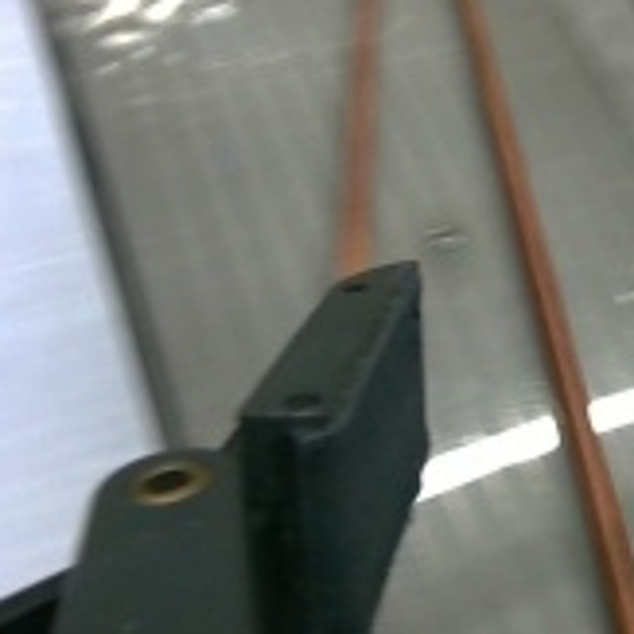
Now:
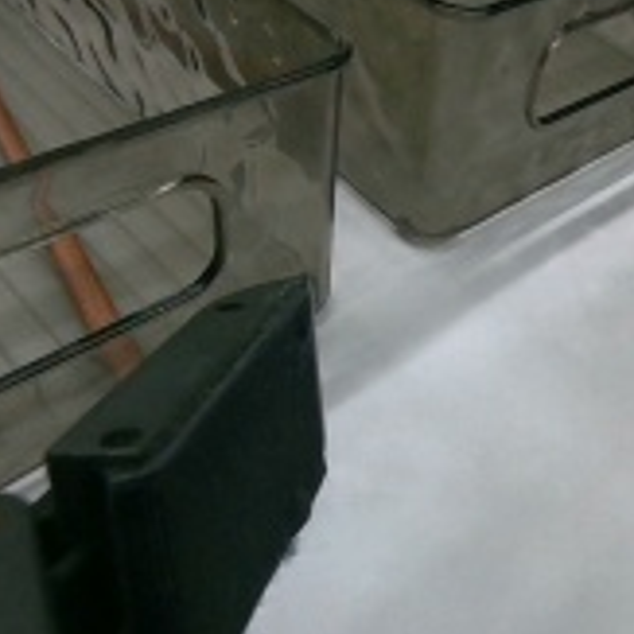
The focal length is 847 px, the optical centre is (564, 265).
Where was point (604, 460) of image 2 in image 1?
out of view
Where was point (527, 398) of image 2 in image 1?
out of view
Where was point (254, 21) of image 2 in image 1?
out of view
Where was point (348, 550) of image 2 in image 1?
out of view
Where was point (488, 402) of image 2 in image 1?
out of view
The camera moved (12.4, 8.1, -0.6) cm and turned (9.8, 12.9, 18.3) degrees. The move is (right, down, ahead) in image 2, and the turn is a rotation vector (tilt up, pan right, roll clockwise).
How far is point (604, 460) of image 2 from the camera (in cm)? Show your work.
In image 1: out of view, so can't triangulate
Depth by eye ≈ 20.7 cm
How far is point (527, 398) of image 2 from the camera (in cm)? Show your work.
In image 1: out of view, so can't triangulate
Depth by eye ≈ 21.5 cm
